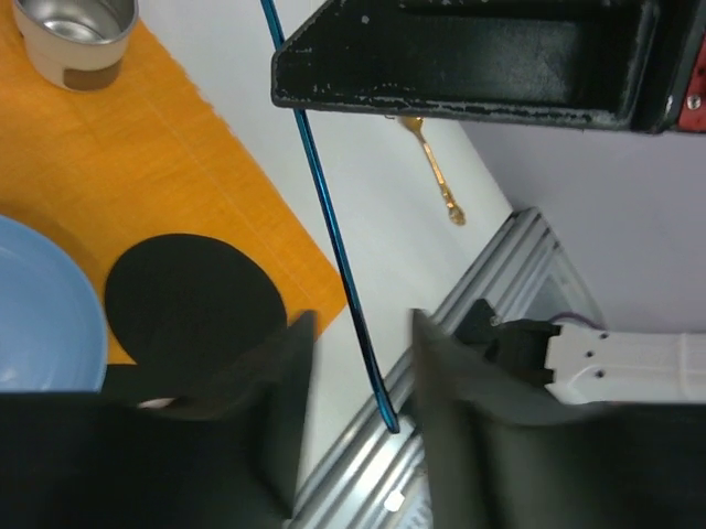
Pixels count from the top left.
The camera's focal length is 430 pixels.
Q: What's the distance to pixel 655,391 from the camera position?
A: Maybe 337 mm.
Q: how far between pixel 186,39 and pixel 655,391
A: Best guess: 521 mm.
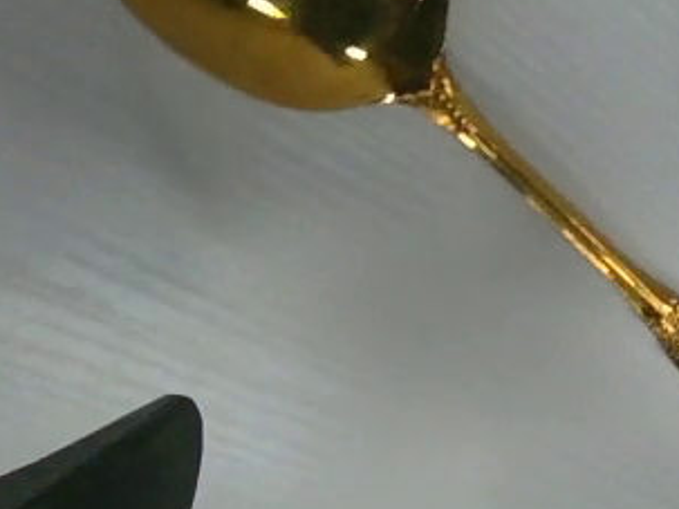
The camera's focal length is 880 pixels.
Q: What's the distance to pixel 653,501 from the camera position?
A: Maybe 219 mm.
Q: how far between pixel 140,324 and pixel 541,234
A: Best guess: 82 mm.
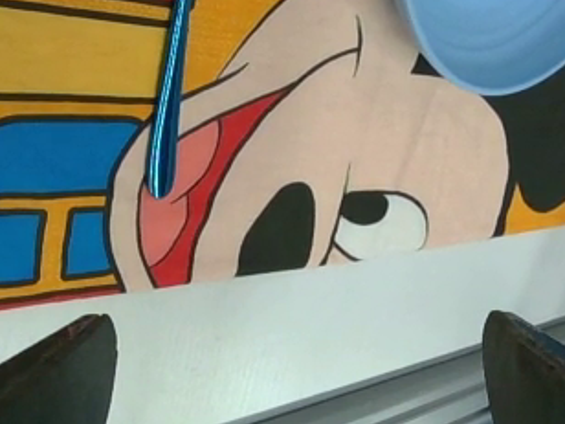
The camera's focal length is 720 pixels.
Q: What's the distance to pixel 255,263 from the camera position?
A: Maybe 305 mm.
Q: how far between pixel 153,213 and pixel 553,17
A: Best guess: 220 mm.
